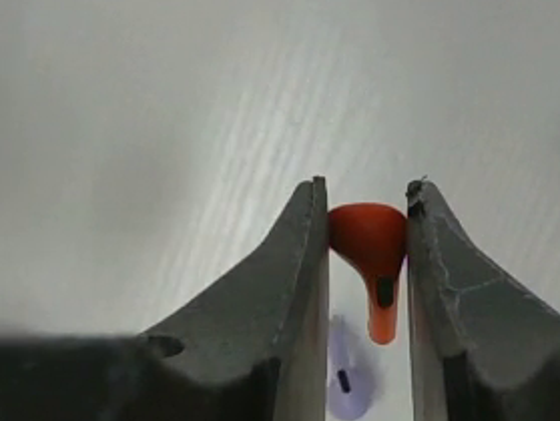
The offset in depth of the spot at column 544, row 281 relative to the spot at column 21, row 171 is -5.8 cm.
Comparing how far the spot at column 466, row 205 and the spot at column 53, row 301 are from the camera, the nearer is the spot at column 466, row 205.
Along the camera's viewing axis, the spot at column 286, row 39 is 26.4 cm out.
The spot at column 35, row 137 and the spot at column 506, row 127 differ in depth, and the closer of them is the spot at column 506, row 127.
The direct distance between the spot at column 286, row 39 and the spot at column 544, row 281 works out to 11.7 cm.
